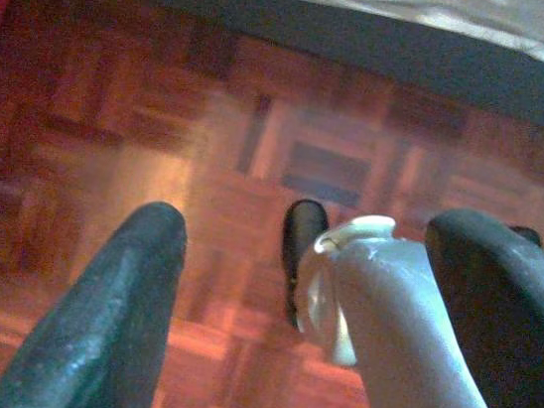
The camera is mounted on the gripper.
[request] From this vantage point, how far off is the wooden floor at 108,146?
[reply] 25.6 in
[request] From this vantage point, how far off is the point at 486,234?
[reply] 3.2 in
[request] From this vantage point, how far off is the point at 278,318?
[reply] 25.8 in
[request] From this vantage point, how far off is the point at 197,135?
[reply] 25.3 in
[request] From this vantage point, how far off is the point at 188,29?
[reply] 24.7 in
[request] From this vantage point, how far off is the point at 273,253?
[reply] 25.6 in
